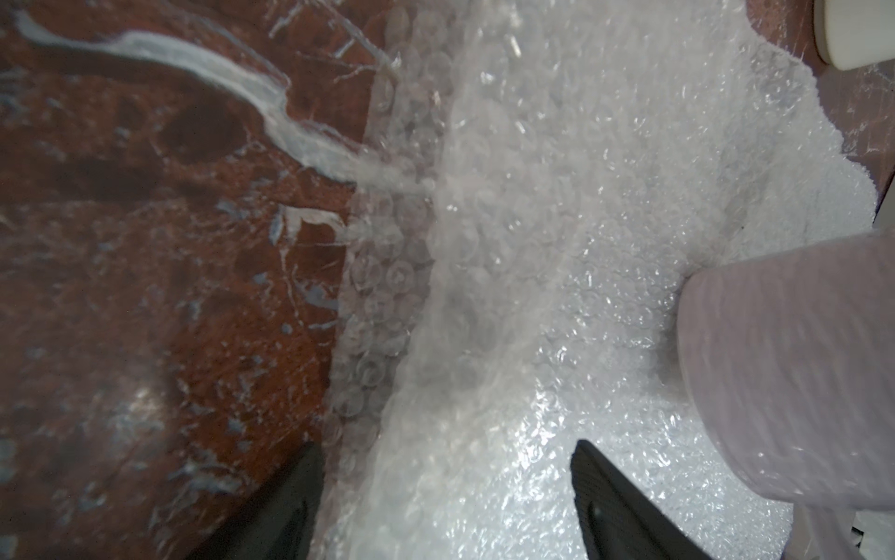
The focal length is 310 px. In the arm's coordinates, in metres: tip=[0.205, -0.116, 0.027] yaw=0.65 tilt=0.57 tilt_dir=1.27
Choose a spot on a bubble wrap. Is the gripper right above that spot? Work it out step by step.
Bubble wrap: at (632, 154)
Going straight down, the gripper lands at: (421, 423)
Gap right in the image: about 0.101 m
Gap up in the image: about 0.094 m
Image right, in the arm's axes = (cos(yaw), sin(yaw)) = (cos(0.65), sin(0.65)) = (0.796, 0.605)
Image up, in the arm's axes = (-sin(yaw), cos(yaw)) = (-0.605, 0.796)
Move = gap right * image right + gap up * image up = 0.101 * (0.796, 0.605) + 0.094 * (-0.605, 0.796) = (0.024, 0.136) m
New position = tip + move = (0.205, -0.116) + (0.024, 0.136) = (0.229, 0.020) m
Length of the move = sqrt(0.024^2 + 0.136^2) = 0.138 m
Lined up (within 0.02 m)? 0.138 >= 0.02, so no
